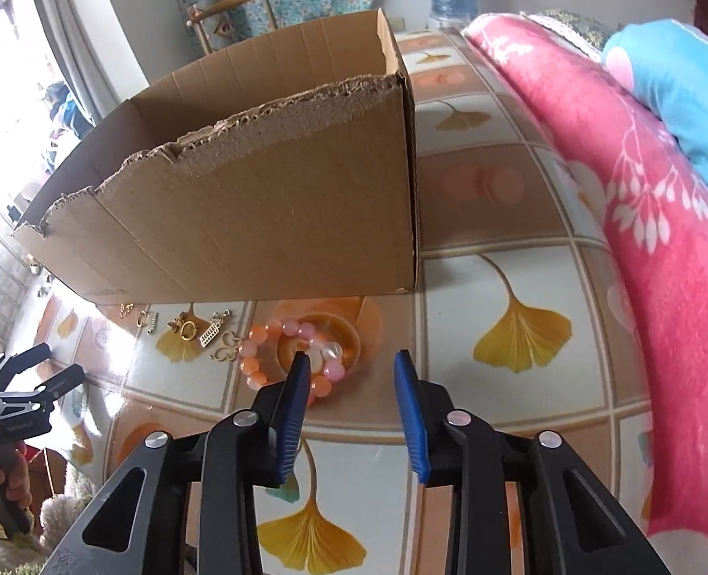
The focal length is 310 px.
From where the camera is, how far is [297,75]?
0.251 m

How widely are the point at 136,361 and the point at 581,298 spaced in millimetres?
296

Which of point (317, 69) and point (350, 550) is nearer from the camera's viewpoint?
point (350, 550)

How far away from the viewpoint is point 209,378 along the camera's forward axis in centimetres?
16.3

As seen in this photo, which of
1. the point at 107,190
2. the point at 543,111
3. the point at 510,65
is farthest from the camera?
the point at 510,65

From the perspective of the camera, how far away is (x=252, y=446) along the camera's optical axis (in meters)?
0.072

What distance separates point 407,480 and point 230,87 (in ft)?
1.202

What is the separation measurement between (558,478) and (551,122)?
15.41 inches

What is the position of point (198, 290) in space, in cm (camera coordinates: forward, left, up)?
(18.3, 10.2, -0.2)

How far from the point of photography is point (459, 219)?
188mm

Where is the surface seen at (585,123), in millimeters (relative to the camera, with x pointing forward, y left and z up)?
(223, -250, 178)

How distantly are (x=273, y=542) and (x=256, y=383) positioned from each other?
0.088 m

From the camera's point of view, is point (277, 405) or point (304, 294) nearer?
point (277, 405)

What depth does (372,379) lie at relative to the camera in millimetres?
147

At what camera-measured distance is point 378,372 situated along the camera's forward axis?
148mm

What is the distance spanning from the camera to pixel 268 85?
0.846 feet

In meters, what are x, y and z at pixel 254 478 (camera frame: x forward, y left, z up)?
(0.065, 0.026, -0.049)

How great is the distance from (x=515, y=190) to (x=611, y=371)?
13.9 cm

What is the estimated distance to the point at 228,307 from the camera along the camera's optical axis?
0.615ft

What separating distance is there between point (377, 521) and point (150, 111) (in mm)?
436

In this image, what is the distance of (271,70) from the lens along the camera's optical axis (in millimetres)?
245

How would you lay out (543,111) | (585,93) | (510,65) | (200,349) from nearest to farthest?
1. (200,349)
2. (585,93)
3. (543,111)
4. (510,65)

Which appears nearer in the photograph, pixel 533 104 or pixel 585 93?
pixel 585 93
